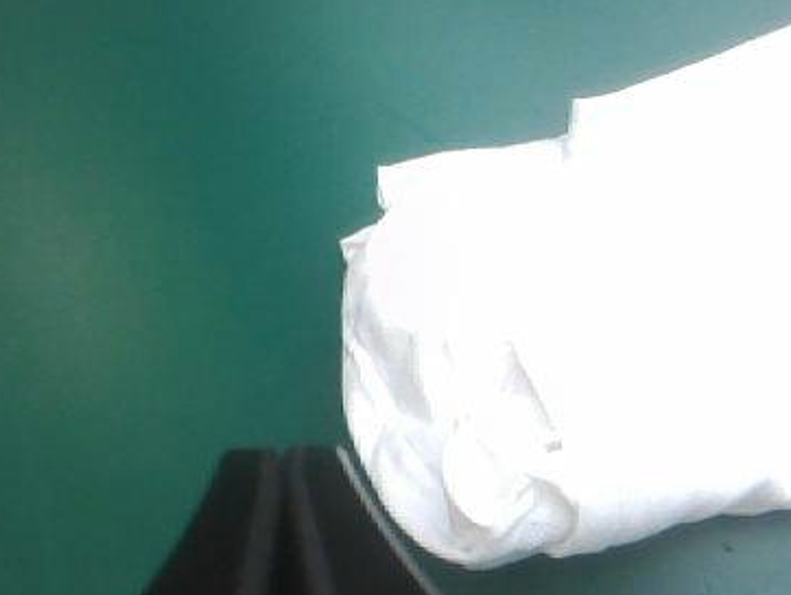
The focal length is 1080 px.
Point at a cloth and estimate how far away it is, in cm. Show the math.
Location: (693, 307)
Endpoints: (624, 90), (731, 512)
Size in pixels = √((731 − 624)² + (512 − 90)²) = 435 px
Actual size ≈ 16.9 cm
Distance = focal length × actual size / size in pixels = 1080 × 16.9 / 435 = 42.0 cm
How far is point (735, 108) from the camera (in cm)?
42.7
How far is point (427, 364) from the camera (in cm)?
42.1
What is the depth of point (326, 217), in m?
0.47
